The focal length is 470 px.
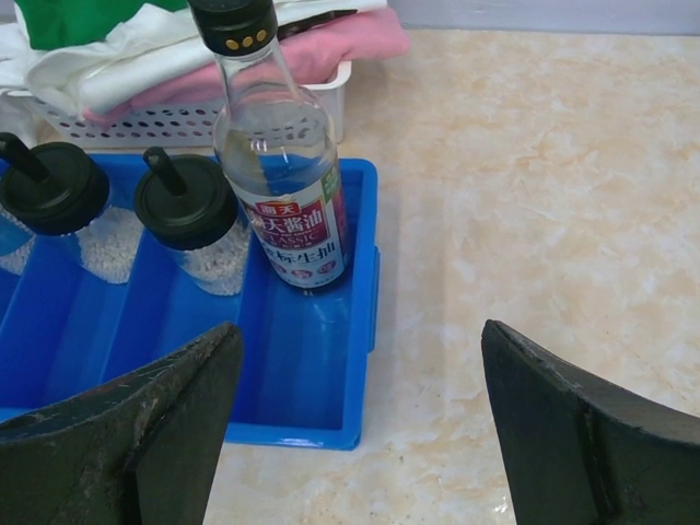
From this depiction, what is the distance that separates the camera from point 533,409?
102 millimetres

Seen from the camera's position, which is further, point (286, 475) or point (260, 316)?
point (260, 316)

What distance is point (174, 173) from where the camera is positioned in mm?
291

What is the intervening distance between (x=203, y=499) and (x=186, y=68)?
0.319m

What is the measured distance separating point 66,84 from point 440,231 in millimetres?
315

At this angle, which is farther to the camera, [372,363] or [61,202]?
[372,363]

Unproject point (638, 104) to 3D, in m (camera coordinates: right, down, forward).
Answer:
(0.287, -0.157, 0.454)

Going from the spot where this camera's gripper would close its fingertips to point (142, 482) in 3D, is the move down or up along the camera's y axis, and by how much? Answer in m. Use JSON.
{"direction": "down", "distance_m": 0.018}

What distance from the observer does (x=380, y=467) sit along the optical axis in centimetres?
33.6

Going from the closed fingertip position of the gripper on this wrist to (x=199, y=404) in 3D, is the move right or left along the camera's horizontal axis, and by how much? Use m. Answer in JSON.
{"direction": "left", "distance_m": 0.039}

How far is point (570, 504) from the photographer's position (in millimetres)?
84

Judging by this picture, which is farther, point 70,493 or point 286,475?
point 286,475

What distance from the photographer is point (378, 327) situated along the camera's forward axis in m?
0.380

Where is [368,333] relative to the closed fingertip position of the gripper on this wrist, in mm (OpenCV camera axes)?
(8, 22, 146)

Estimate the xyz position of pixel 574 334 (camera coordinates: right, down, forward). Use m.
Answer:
(0.178, 0.057, 0.363)

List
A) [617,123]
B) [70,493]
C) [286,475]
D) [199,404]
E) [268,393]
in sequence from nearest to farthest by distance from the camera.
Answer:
[70,493]
[199,404]
[286,475]
[268,393]
[617,123]

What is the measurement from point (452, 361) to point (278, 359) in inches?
5.34

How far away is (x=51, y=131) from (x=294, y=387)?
37.3 cm

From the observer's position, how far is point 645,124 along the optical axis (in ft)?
1.456

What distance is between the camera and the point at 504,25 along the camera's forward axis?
1.724 ft

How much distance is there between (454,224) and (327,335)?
14.7 centimetres

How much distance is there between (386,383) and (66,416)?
29.9 centimetres

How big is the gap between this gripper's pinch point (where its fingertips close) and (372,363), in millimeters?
227

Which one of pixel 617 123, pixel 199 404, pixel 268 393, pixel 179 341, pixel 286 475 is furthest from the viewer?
pixel 617 123

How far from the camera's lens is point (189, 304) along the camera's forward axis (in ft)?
1.306

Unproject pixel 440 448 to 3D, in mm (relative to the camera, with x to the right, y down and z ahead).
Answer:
(65, 135, 337)

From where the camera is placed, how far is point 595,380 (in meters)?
0.095
